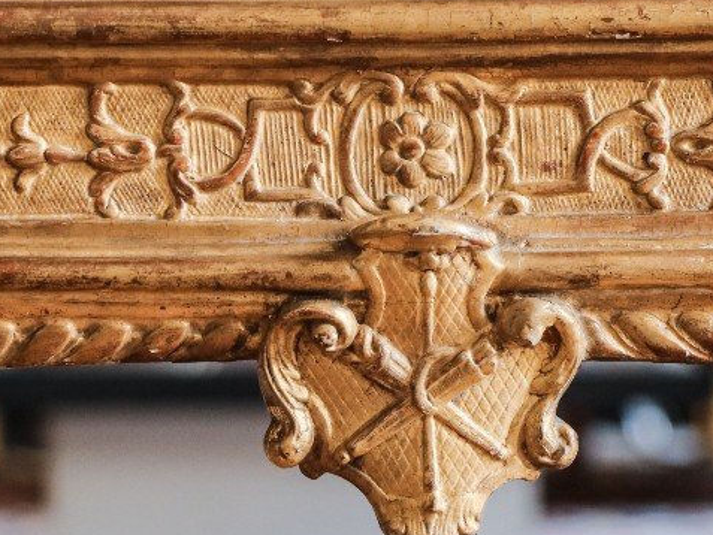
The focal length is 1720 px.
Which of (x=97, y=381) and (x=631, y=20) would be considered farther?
(x=97, y=381)

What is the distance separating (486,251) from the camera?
78 cm

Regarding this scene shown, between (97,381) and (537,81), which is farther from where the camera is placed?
(97,381)

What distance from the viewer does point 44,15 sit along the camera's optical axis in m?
0.75

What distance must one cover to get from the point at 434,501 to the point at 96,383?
1900 millimetres

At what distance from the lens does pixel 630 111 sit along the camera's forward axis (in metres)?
0.78

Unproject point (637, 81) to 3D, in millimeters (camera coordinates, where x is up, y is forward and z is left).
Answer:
(85, 783, -129)

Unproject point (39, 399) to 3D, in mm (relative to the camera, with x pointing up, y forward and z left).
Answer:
(-207, 2716, 496)

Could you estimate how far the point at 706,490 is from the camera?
4.29 metres

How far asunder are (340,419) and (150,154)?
150 millimetres

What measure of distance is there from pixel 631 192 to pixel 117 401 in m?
1.97

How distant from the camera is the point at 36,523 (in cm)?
403

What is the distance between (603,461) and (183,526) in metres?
2.23

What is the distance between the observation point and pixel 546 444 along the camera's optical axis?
797 millimetres

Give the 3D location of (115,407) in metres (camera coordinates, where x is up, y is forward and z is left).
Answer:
(-0.22, 2.69, 0.37)

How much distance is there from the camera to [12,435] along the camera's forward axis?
494cm

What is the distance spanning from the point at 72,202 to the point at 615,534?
9.84 ft

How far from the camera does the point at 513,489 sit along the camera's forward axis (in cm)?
265

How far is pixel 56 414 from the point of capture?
8.88ft

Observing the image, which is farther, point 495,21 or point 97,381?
point 97,381

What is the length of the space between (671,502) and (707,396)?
652 mm
